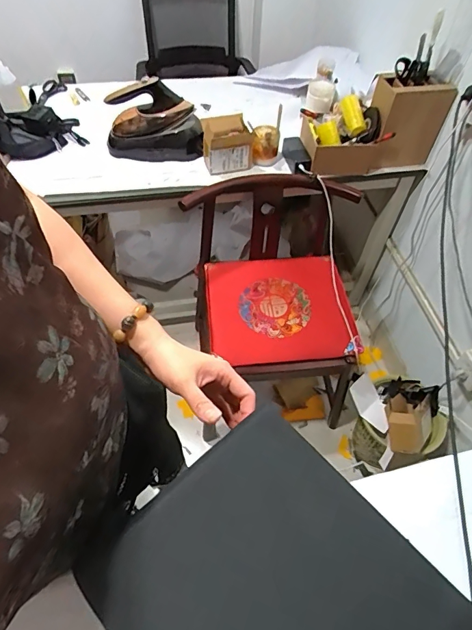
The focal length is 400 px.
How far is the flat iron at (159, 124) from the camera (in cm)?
121.4
